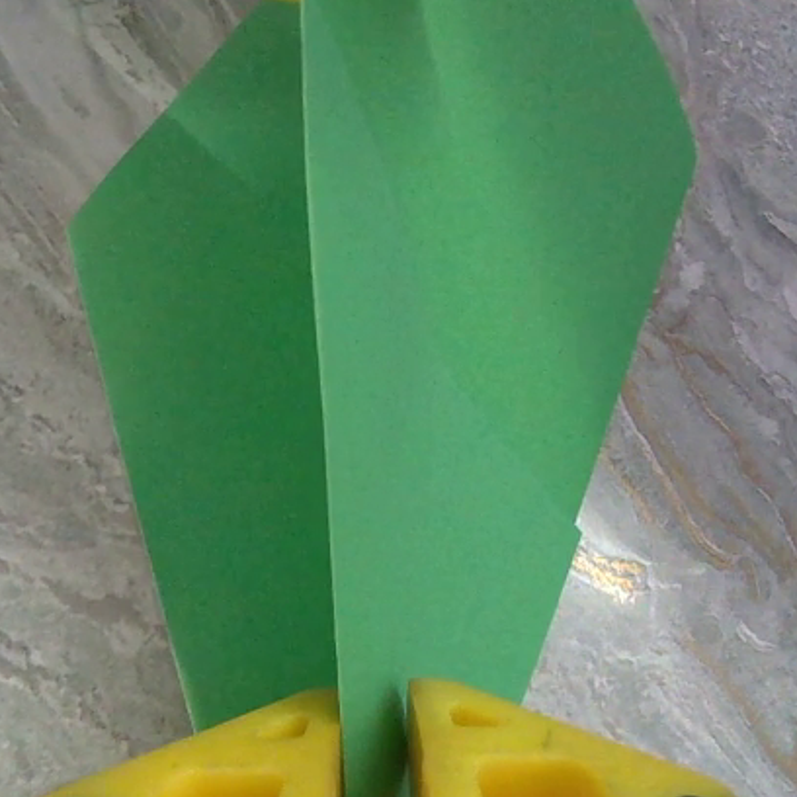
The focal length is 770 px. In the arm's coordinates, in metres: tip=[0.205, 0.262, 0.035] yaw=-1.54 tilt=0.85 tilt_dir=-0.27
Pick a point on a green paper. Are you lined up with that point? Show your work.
Green paper: at (499, 147)
Going straight down, the gripper lands at: (382, 721)
Gap right in the picture ≈ 0.028 m
Gap up in the picture ≈ 0.101 m
Picture right, in the arm's axes = (cos(yaw), sin(yaw)) = (cos(-1.54), sin(-1.54)) = (0.031, -1.000)
Picture up, in the arm's axes = (-sin(yaw), cos(yaw)) = (1.000, 0.031)
Move = gap right × picture right + gap up × picture up = 0.028 × (0.031, -1.000) + 0.101 × (1.000, 0.031) = (0.102, -0.025) m
New position = tip + move = (0.205, 0.262) + (0.102, -0.025) = (0.307, 0.237) m
Distance to move = √(0.102² + (-0.025)²) = 0.105 m
Lined up (within 0.02 m)? 0.105 ≥ 0.02, so no
